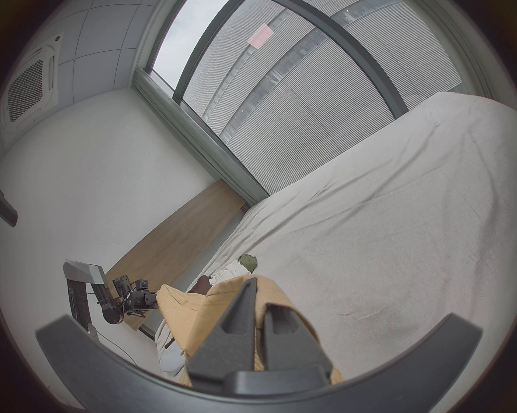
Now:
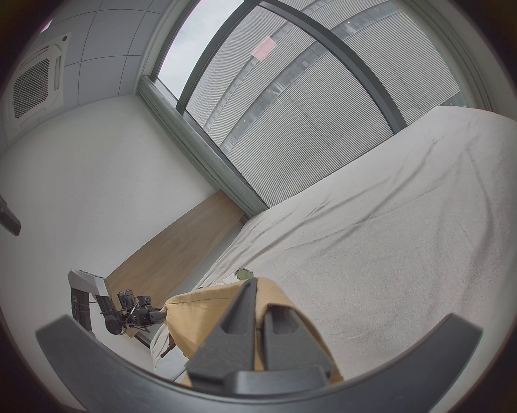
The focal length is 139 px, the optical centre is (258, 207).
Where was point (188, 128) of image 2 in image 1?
[186, 117]
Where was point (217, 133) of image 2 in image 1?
[215, 124]
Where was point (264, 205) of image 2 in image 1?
[265, 192]
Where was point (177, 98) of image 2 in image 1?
[173, 88]
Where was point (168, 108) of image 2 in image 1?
[164, 99]
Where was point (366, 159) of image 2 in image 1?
[368, 142]
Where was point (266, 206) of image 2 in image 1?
[267, 194]
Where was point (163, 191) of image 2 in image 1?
[163, 181]
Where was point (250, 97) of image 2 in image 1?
[248, 83]
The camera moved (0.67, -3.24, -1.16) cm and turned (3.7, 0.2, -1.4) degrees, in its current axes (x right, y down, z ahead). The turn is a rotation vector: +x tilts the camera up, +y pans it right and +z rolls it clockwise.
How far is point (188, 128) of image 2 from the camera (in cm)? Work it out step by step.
Same point in image 1: (186, 117)
Lens distortion: too large to triangulate
Depth by eye ≈ 125.5 cm
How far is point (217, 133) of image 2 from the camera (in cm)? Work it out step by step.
Same point in image 1: (215, 124)
Lens distortion: too large to triangulate
Depth by eye ≈ 137.2 cm
